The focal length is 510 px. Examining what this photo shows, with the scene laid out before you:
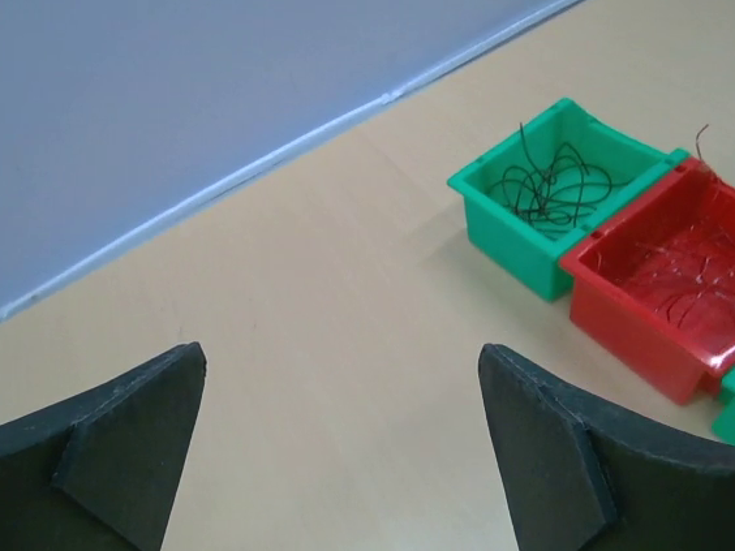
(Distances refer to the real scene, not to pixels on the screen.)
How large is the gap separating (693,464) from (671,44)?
0.68m

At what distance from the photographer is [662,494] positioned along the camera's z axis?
61mm

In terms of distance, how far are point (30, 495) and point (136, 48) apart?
52.5cm

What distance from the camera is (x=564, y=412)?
9.1 centimetres

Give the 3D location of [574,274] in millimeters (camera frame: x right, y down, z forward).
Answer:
(143, -1, 354)

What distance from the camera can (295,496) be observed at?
37.4 cm

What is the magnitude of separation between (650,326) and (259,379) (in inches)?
12.02

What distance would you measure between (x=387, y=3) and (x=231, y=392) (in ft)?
1.52

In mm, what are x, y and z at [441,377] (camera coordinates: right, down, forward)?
(59, 82, 408)

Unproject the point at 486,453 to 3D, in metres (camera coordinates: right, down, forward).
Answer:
(0.086, 0.129, 0.363)

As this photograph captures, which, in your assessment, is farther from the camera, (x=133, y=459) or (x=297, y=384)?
(x=297, y=384)

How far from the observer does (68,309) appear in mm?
552

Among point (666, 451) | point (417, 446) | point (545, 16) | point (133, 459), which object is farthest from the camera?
point (545, 16)

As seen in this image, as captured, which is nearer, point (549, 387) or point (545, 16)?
point (549, 387)

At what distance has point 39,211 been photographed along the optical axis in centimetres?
54.6

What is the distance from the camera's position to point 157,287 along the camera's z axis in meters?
0.54

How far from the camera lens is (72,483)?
8.1 cm

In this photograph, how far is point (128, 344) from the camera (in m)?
0.50

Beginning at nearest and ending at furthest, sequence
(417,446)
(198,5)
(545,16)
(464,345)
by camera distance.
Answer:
(417,446), (464,345), (198,5), (545,16)

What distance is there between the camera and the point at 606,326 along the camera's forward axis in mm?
370

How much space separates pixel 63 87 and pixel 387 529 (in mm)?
489

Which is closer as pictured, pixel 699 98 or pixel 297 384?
pixel 297 384
